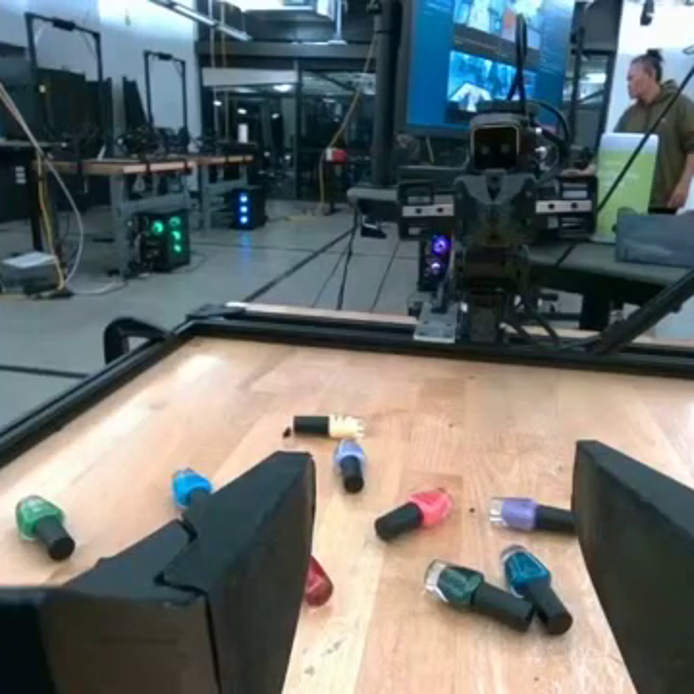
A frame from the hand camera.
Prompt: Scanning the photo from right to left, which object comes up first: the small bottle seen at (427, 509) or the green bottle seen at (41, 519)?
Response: the small bottle

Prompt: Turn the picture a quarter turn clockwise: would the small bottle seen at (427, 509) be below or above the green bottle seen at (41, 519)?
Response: below

